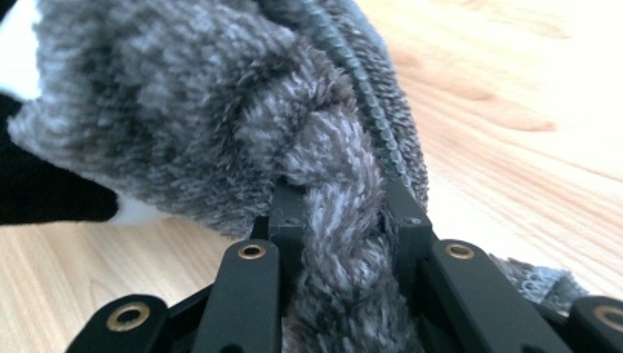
Need to know how much deeper the zip at (360, 87) is than the fleece at (337, 248). I need it in cm. No need to be exact.
Around 2 centimetres.
Need to know how much deeper pixel (437, 88) is than pixel (239, 70). I need it in cm. No need to be exact.
Around 12 centimetres.
Need to know how much deeper pixel (488, 36) is than pixel (391, 117). I need it in cm. No need to be exact.
Around 10 centimetres.
